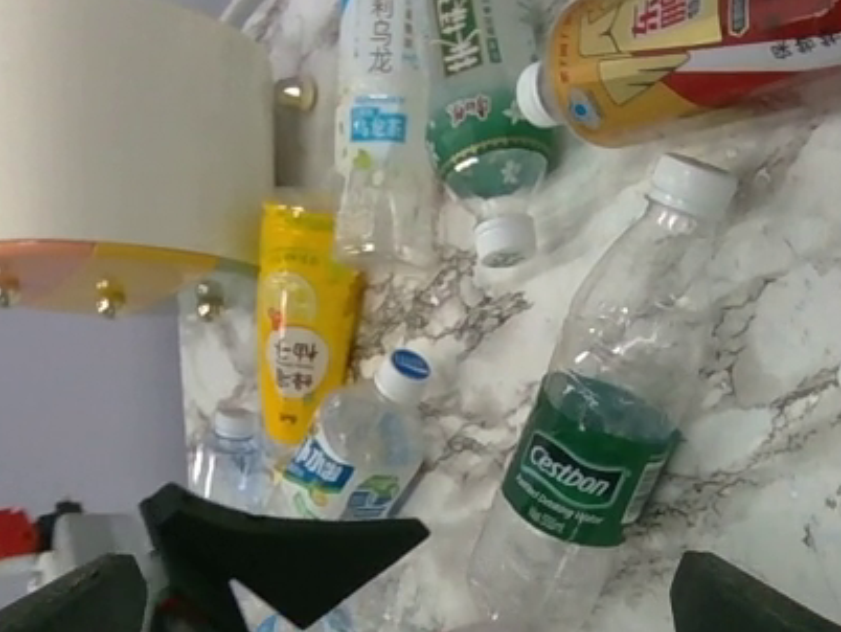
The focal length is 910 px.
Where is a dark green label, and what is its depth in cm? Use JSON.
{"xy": [582, 478], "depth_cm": 39.0}
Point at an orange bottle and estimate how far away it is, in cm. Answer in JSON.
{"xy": [754, 28], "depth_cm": 29.8}
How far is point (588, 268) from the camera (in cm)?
45.7
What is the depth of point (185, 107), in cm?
59.9
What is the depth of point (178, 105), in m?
0.596
